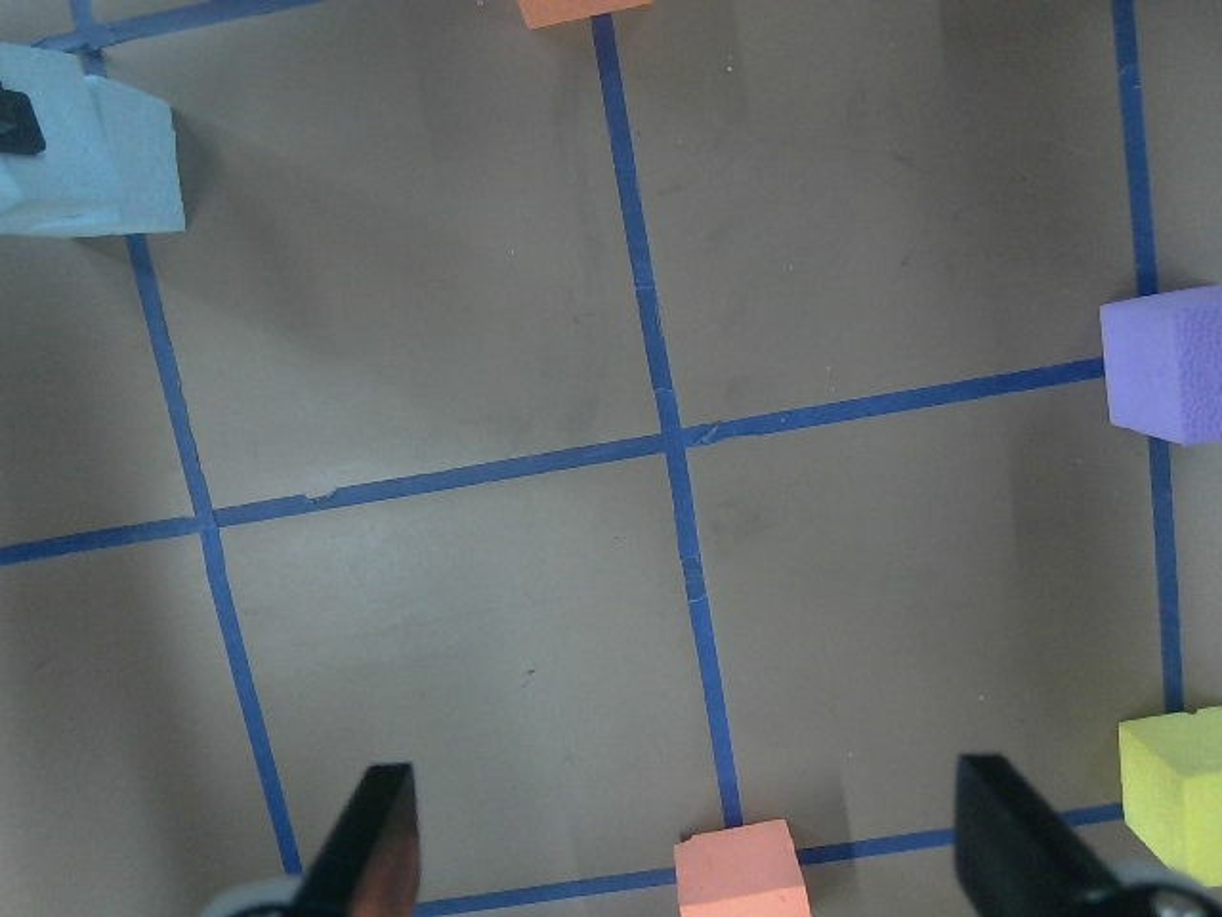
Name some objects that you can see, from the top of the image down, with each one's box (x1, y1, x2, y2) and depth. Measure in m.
1. purple foam block: [1102, 287, 1222, 445]; 0.379 m
2. yellow foam block: [1119, 707, 1222, 886]; 0.418 m
3. orange foam block: [676, 820, 811, 917]; 0.437 m

